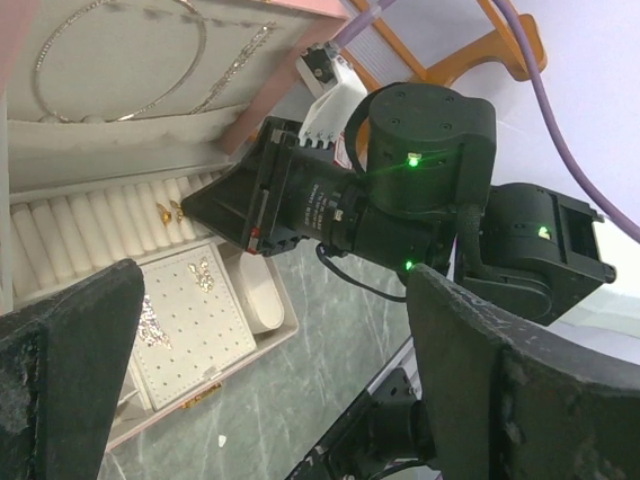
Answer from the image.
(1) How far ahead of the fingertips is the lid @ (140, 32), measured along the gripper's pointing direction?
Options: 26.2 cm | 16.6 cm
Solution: 16.6 cm
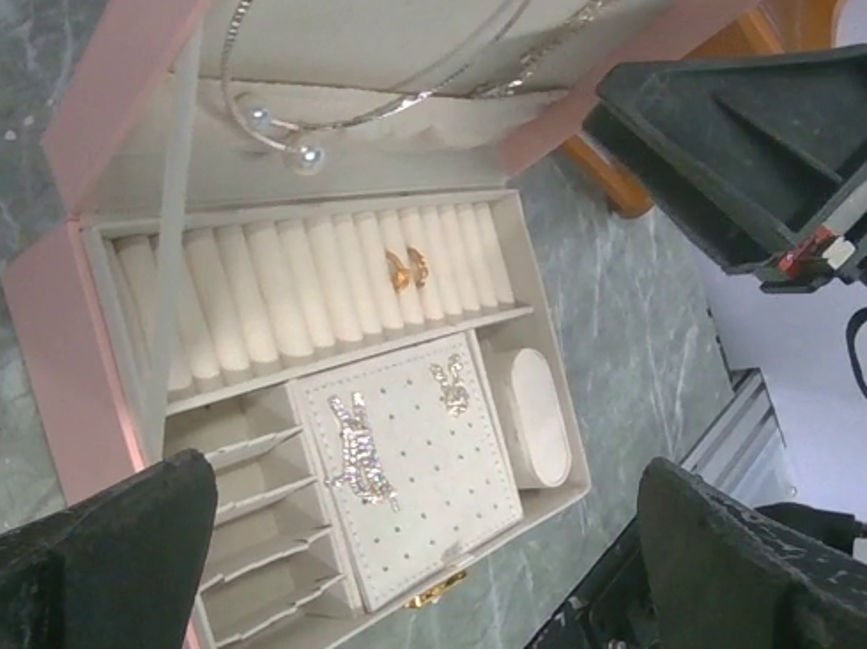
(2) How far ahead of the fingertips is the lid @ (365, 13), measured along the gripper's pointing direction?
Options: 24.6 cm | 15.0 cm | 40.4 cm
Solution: 15.0 cm
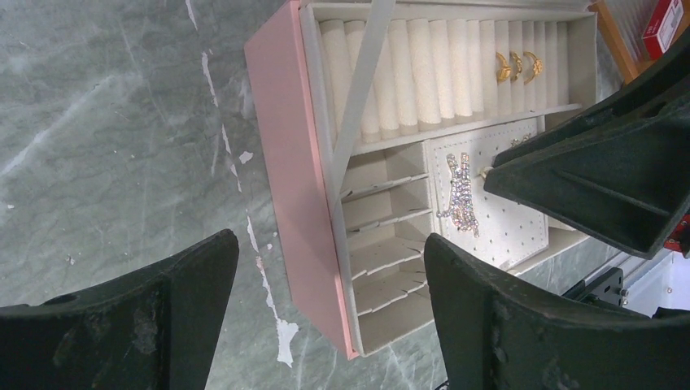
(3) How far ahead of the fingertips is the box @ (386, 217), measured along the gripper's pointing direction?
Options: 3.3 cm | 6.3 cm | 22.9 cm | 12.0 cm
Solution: 3.3 cm
